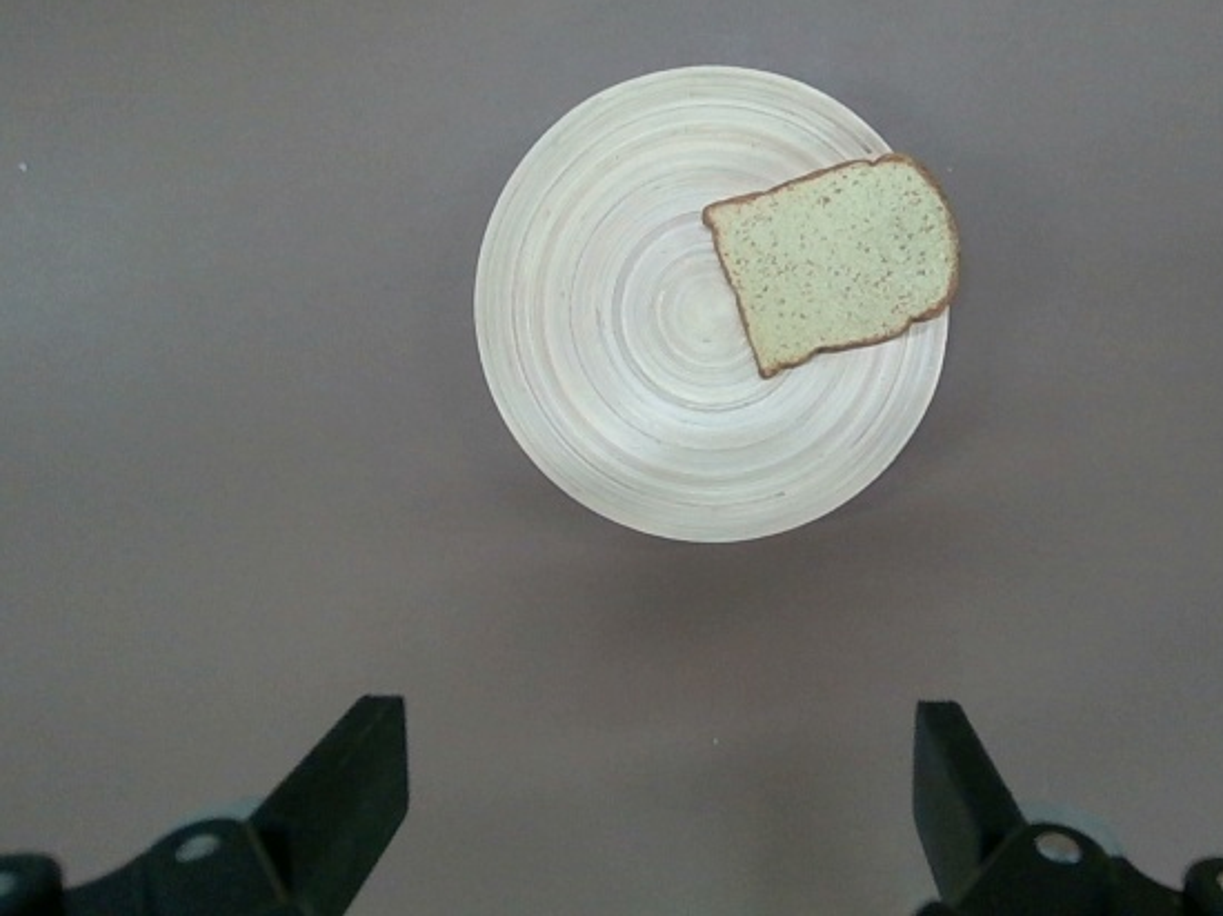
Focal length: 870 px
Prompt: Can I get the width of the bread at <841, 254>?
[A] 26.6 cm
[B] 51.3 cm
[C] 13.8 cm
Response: C

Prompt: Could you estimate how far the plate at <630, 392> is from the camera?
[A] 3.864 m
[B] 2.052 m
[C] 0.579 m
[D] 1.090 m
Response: C

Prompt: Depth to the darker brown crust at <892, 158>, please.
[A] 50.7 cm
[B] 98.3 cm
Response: A

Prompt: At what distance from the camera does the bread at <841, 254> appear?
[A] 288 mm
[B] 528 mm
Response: B

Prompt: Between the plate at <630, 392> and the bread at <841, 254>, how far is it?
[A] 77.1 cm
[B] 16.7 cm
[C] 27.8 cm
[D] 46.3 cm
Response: B

